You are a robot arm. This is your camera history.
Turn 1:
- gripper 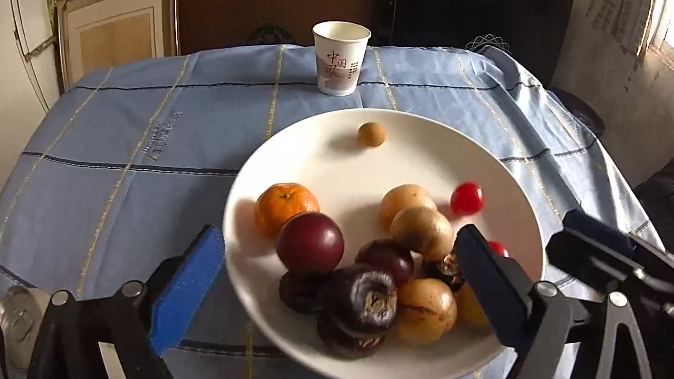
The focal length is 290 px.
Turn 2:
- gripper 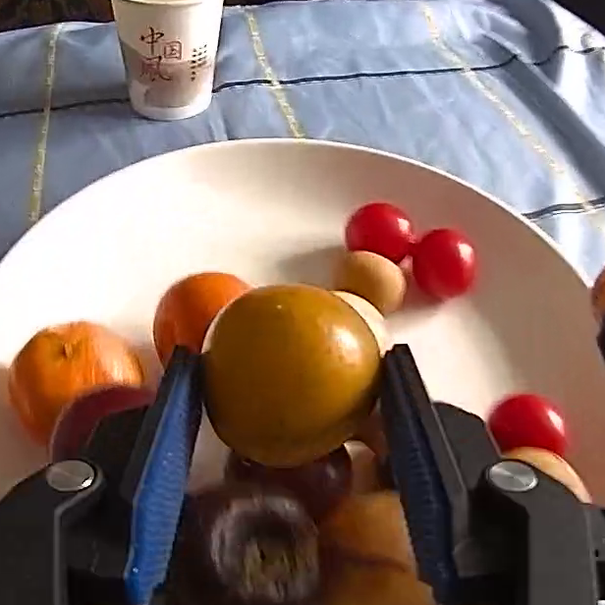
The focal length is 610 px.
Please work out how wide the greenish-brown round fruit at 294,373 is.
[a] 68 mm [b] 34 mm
[b] 34 mm
